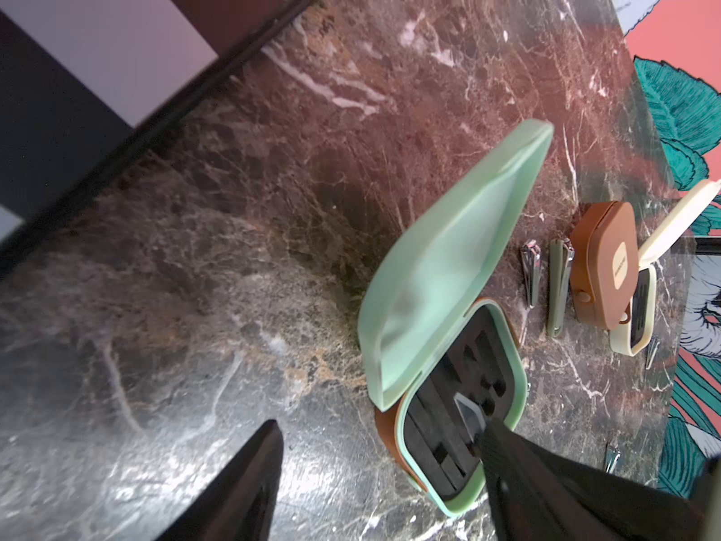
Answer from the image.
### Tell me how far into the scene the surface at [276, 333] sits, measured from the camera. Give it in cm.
14.0

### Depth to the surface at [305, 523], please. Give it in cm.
15.5

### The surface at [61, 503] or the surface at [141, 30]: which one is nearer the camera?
surface at [141, 30]

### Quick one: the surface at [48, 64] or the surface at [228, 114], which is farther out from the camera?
surface at [228, 114]

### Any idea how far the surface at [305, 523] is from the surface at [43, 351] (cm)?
12.9

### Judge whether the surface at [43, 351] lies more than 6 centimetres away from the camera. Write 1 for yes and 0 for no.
1

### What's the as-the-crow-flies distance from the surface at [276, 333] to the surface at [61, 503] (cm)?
8.1

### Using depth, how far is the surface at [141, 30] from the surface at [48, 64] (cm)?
2.2

